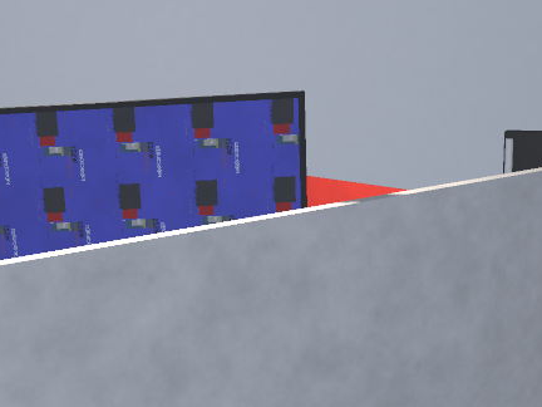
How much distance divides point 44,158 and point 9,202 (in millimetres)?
83

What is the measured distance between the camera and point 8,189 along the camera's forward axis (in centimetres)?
99.8

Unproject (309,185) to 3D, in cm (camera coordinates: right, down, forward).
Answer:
(9.3, -4.5, 183.3)

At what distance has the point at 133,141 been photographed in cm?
99.5

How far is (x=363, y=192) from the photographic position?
1.693 m

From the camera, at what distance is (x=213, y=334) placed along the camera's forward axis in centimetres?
84.8

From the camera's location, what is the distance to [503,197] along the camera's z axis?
1.097 metres

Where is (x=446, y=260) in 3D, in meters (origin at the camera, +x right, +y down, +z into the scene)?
(0.242, 0.080, 1.049)

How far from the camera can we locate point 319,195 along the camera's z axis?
5.936 ft

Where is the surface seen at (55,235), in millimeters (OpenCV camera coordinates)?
(-307, 45, 1014)

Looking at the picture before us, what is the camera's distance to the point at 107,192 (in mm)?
1006

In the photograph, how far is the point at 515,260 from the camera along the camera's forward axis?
3.714 feet

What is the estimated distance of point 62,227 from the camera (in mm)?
1012

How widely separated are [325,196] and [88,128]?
894 mm
